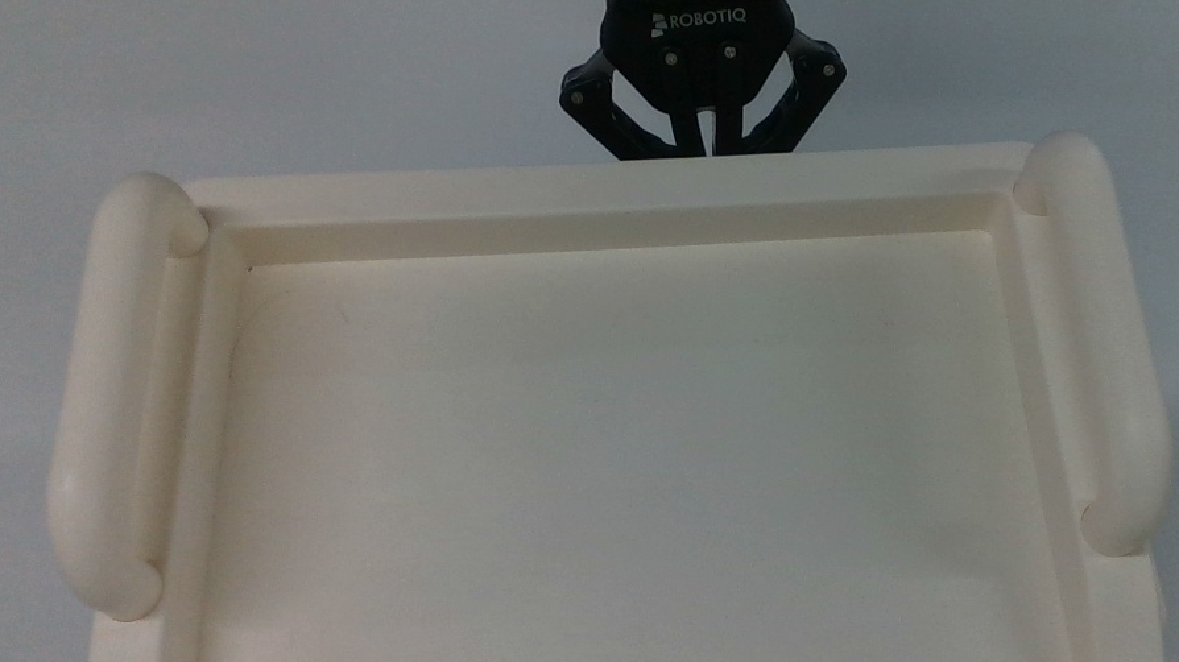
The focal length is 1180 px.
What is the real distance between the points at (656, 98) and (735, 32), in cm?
4.5
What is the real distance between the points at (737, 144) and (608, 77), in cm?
6.3
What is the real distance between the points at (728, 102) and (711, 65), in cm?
1.7
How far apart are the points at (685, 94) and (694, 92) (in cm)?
0.7
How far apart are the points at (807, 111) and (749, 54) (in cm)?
3.6
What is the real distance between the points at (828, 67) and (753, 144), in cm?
5.0
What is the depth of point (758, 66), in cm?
50.7
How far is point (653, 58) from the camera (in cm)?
50.1
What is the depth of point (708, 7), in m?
0.492
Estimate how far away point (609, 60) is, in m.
0.502
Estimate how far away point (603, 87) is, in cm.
51.3
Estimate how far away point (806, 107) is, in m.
0.516
